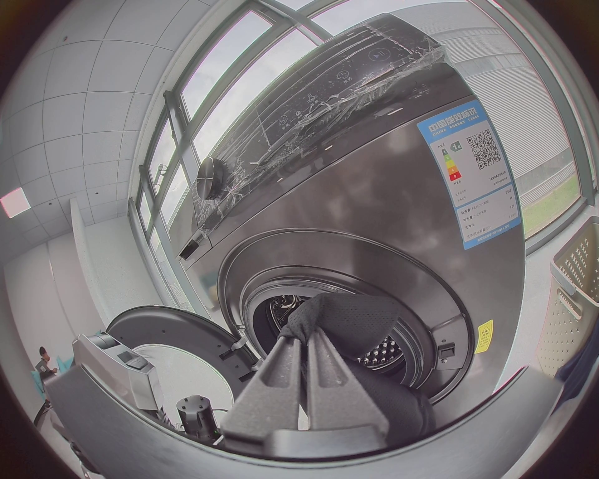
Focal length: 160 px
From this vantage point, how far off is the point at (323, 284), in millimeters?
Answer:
about 181 millimeters
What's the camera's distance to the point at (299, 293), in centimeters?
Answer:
about 20.0 centimeters
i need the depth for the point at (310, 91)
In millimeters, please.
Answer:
about 113 millimeters
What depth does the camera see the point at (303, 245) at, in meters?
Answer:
about 0.175 meters
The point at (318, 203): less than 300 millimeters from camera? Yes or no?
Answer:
yes
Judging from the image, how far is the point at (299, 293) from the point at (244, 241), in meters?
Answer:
about 0.100 meters
